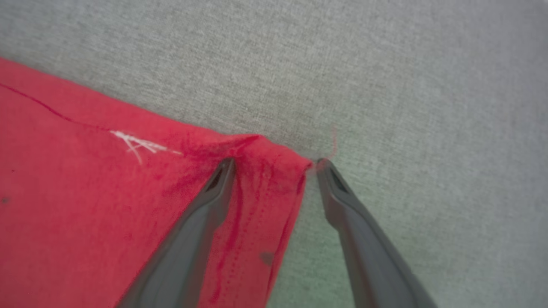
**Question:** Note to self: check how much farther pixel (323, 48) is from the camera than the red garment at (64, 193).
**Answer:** 1.0 inches.

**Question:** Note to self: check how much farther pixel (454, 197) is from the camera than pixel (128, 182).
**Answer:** 1.3 inches.

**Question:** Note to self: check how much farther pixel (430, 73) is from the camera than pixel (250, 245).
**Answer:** 1.0 inches.

